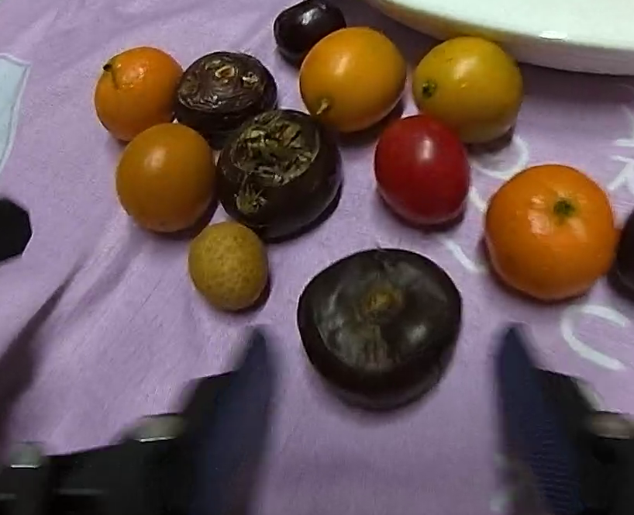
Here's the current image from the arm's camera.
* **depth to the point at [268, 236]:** 15 cm
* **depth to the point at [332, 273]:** 12 cm
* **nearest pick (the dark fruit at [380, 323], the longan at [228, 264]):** the dark fruit
